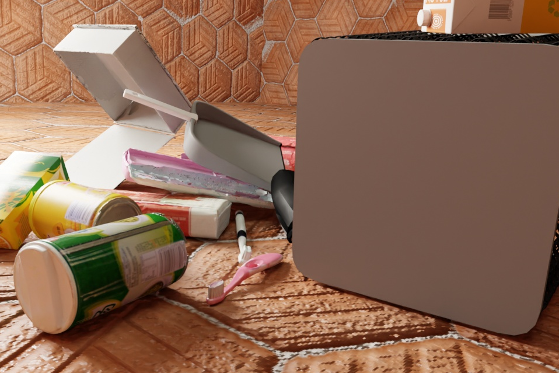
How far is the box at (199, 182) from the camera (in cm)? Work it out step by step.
Edges: (125, 167), (270, 195)
Actual size across the line of sight ~ 20.4 cm
Apparent size = sqrt((270 - 125)**2 + (195 - 167)**2) = 148 px
Focal length ~ 540 px
Depth = focal length * actual size / apparent size = 540 * 20.4 / 148 = 74.4 cm
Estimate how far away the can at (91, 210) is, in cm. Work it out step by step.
Edges: (29, 225), (132, 199)
Actual size across the line of sight ~ 10.8 cm
Apparent size = sqrt((132 - 29)**2 + (225 - 199)**2) = 106 px
Depth = focal length * actual size / apparent size = 540 * 10.8 / 106 = 55.0 cm
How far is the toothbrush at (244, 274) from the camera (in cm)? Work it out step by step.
Edges: (206, 302), (279, 253)
Actual size across the line of sight ~ 8.1 cm
Apparent size = sqrt((279 - 206)**2 + (302 - 253)**2) = 88 px
Depth = focal length * actual size / apparent size = 540 * 8.1 / 88 = 49.7 cm
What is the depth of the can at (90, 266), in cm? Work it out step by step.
Edges: (18, 299), (180, 229)
Actual size across the line of sight ~ 13.9 cm
Apparent size = sqrt((180 - 18)**2 + (299 - 229)**2) = 176 px
Depth = focal length * actual size / apparent size = 540 * 13.9 / 176 = 42.6 cm
